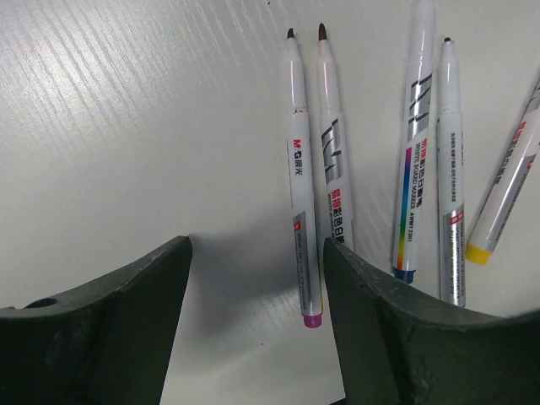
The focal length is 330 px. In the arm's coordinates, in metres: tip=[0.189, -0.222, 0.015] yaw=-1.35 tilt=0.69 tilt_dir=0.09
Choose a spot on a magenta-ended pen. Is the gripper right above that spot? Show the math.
Magenta-ended pen: at (301, 202)
Where the gripper would land: (270, 243)
Offset right in the picture ≈ 0.014 m
Offset up in the picture ≈ 0.019 m
Picture right, in the arm's axes = (cos(yaw), sin(yaw)) = (cos(-1.35), sin(-1.35)) = (0.219, -0.976)
Picture up, in the arm's axes = (-sin(yaw), cos(yaw)) = (0.976, 0.219)
Move = offset right × picture right + offset up × picture up = 0.014 × (0.219, -0.976) + 0.019 × (0.976, 0.219) = (0.022, -0.010) m
Target = tip + move = (0.189, -0.222) + (0.022, -0.010) = (0.211, -0.232) m
Length of the move = √(0.022² + (-0.010)²) = 0.024 m
Lined up (within 0.02 m)? 0.024 ≥ 0.02, so no
